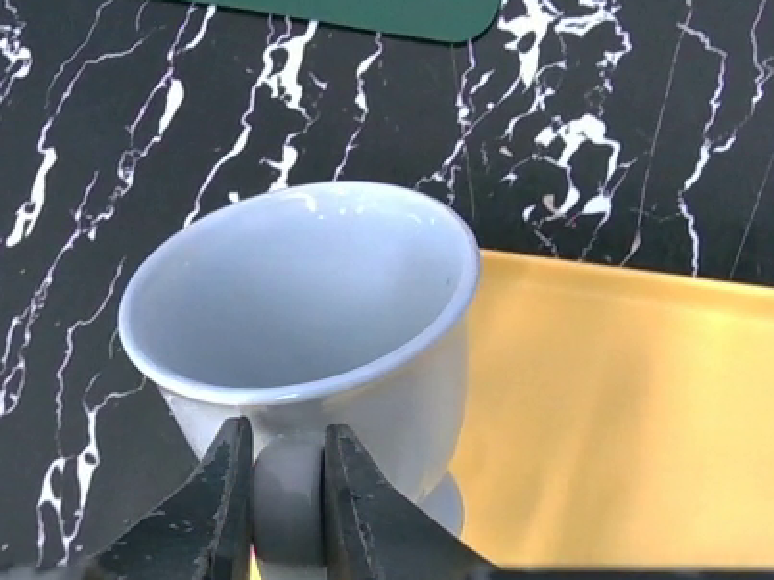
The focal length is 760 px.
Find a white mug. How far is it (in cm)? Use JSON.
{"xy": [302, 312], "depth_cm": 19.9}
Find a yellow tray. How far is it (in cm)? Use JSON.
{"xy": [665, 421], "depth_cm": 24.8}
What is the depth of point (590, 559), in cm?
24.7
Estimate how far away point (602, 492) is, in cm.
25.0
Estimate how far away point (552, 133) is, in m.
0.283
